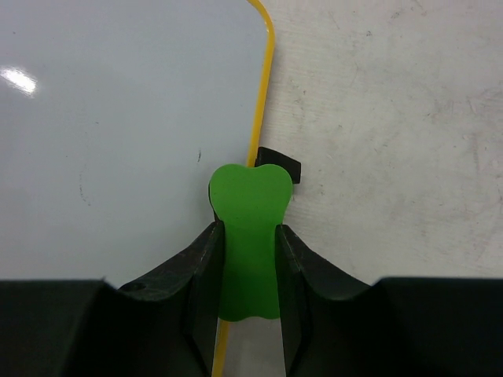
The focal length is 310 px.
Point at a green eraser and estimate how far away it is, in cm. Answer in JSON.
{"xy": [248, 196], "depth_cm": 14.2}
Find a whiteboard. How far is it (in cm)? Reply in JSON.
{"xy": [128, 96], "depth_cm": 21.2}
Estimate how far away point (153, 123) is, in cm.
20.7
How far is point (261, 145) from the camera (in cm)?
20.1
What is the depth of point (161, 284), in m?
0.075
